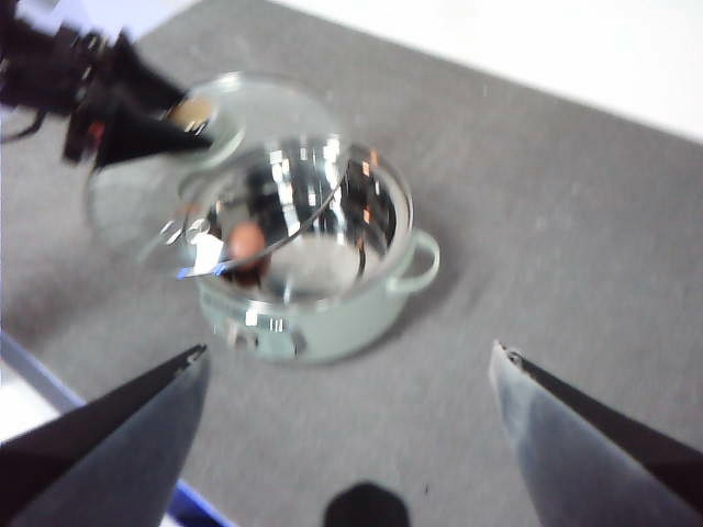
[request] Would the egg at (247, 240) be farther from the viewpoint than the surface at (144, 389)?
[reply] Yes
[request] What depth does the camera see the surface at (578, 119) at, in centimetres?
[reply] Somewhere near 76 centimetres.
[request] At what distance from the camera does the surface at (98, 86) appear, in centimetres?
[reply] I'd say 42 centimetres.
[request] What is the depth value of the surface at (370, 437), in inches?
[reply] The camera is 20 inches from the surface at (370, 437).
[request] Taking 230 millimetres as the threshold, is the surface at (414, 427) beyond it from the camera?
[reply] Yes
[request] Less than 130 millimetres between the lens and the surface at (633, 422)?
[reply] Yes
